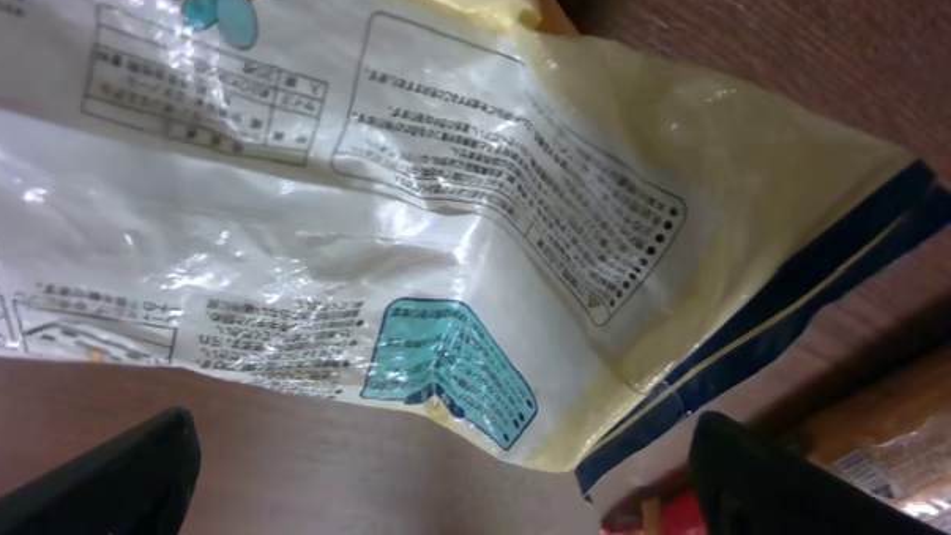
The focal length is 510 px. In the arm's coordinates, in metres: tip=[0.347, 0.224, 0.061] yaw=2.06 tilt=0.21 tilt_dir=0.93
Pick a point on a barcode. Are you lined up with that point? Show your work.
Barcode: pixel (854, 466)
Where the gripper would land: (421, 231)
Offset right in the image ≈ 0.166 m
Offset up in the image ≈ -0.102 m
Image right, in the arm's axes = (cos(yaw), sin(yaw)) = (cos(2.06), sin(2.06)) = (-0.470, 0.883)
Image up, in the arm's axes = (-sin(yaw), cos(yaw)) = (-0.883, -0.470)
Move = offset right * image right + offset up * image up = 0.166 * (-0.470, 0.883) + (-0.102) * (-0.883, -0.470) = (0.012, 0.195) m
Goal = tip + move = (0.347, 0.224) + (0.012, 0.195) = (0.359, 0.419) m
Distance to move = sqrt(0.012^2 + 0.195^2) = 0.195 m
Lined up (within 0.02 m)? 0.195 >= 0.02, so no
